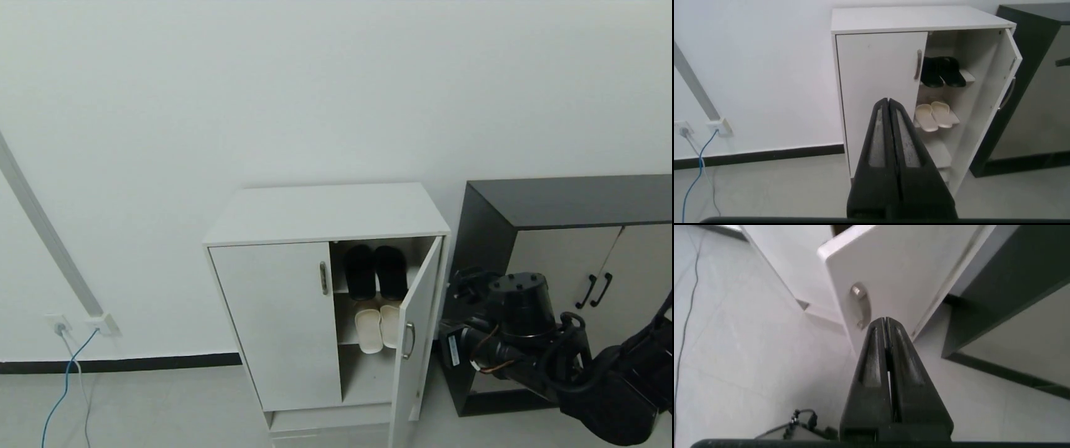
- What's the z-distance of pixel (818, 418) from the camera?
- 95.8cm
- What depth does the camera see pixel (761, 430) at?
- 93.9cm
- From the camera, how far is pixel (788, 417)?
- 95.8cm
